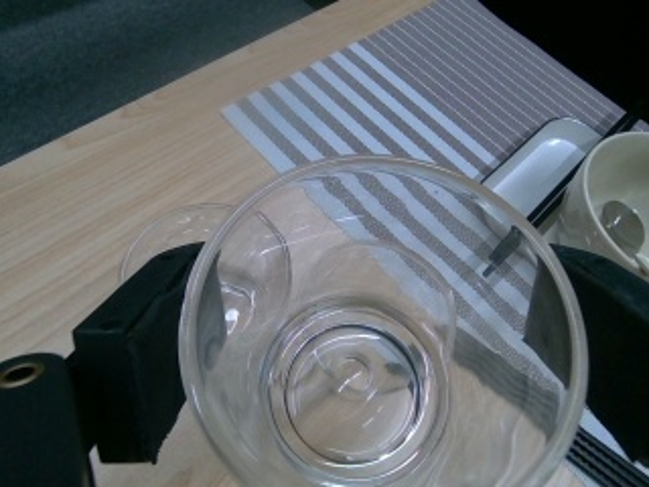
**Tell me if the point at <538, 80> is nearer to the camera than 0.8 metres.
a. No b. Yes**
b.

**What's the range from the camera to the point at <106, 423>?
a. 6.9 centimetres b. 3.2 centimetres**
a.

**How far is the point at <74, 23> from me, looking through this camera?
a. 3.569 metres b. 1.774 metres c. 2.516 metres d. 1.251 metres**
d.

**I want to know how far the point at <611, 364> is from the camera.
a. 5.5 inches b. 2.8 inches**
b.

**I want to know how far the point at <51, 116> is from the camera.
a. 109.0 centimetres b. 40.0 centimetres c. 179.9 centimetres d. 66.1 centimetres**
a.

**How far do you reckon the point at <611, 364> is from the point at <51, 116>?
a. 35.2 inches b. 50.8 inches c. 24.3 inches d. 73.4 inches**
b.

